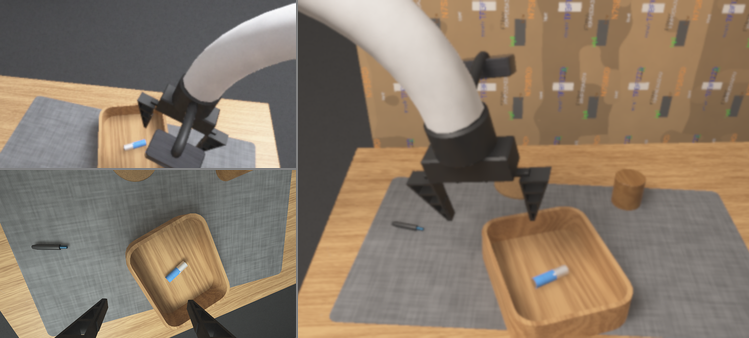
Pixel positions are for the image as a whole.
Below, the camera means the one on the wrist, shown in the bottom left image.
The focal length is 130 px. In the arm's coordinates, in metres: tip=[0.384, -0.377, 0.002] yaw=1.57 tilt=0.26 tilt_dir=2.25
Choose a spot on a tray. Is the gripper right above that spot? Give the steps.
Tray: pixel (168, 256)
Spot straight below the gripper: (141, 284)
Offset right in the image ≈ 0.061 m
Offset up in the image ≈ 0.037 m
Image right, in the arm's axes = (cos(yaw), sin(yaw)) = (cos(1.57), sin(1.57)) = (0.001, 1.000)
Image up, in the arm's axes = (-sin(yaw), cos(yaw)) = (-1.000, 0.001)
Move = offset right * image right + offset up * image up = 0.061 * (0.001, 1.000) + 0.037 * (-1.000, 0.001) = (-0.037, 0.061) m
New position = tip + move = (0.384, -0.377) + (-0.037, 0.061) = (0.347, -0.316) m
Distance to move = sqrt((-0.037)^2 + 0.061^2) = 0.071 m
Lined up (within 0.02 m)? 0.071 >= 0.02, so no
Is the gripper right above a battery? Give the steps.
Battery: pixel (176, 271)
Spot straight below the gripper: (141, 284)
Offset right in the image ≈ 0.075 m
Offset up in the image ≈ 0.007 m
Image right, in the arm's axes = (cos(yaw), sin(yaw)) = (cos(1.57), sin(1.57)) = (0.001, 1.000)
Image up, in the arm's axes = (-sin(yaw), cos(yaw)) = (-1.000, 0.001)
Move = offset right * image right + offset up * image up = 0.075 * (0.001, 1.000) + 0.007 * (-1.000, 0.001) = (-0.007, 0.075) m
New position = tip + move = (0.384, -0.377) + (-0.007, 0.075) = (0.377, -0.302) m
Distance to move = sqrt((-0.007)^2 + 0.075^2) = 0.075 m
Lined up (within 0.02 m)? 0.075 >= 0.02, so no
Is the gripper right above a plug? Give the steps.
Plug: pixel (48, 247)
Spot straight below the gripper: (141, 284)
Offset right in the image ≈ -0.145 m
Offset up in the image ≈ 0.060 m
Image right, in the arm's axes = (cos(yaw), sin(yaw)) = (cos(1.57), sin(1.57)) = (0.001, 1.000)
Image up, in the arm's axes = (-sin(yaw), cos(yaw)) = (-1.000, 0.001)
Move = offset right * image right + offset up * image up = -0.145 * (0.001, 1.000) + 0.060 * (-1.000, 0.001) = (-0.060, -0.145) m
New position = tip + move = (0.384, -0.377) + (-0.060, -0.145) = (0.324, -0.522) m
Distance to move = sqrt((-0.060)^2 + (-0.145)^2) = 0.157 m
Lined up (within 0.02 m)? 0.157 >= 0.02, so no
